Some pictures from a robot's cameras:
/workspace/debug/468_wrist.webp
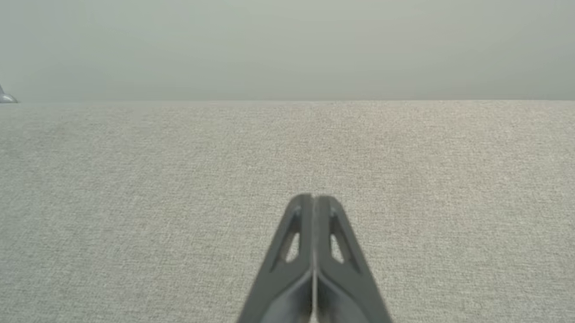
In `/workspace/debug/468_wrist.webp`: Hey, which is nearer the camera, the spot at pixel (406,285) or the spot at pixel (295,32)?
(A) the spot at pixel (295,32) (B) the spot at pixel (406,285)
B
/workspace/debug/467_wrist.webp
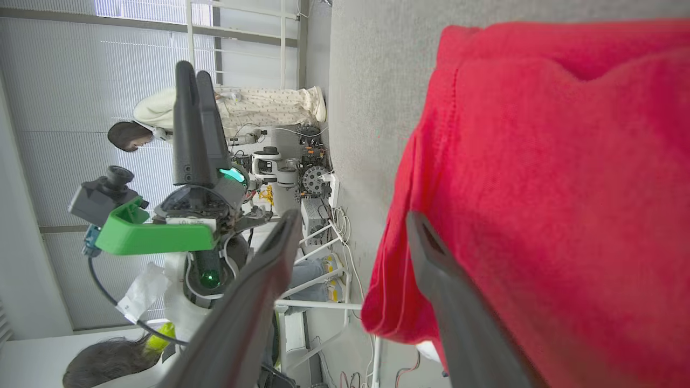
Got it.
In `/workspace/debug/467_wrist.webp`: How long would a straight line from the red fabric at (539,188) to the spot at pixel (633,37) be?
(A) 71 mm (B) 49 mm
B
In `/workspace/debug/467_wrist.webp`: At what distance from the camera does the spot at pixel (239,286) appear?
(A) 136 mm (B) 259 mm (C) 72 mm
C
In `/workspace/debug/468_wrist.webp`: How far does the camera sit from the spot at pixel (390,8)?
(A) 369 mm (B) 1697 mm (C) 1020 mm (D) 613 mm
D
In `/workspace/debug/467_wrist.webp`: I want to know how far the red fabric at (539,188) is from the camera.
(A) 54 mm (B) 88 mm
B
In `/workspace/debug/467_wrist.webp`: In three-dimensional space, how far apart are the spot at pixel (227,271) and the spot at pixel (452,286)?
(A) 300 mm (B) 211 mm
B
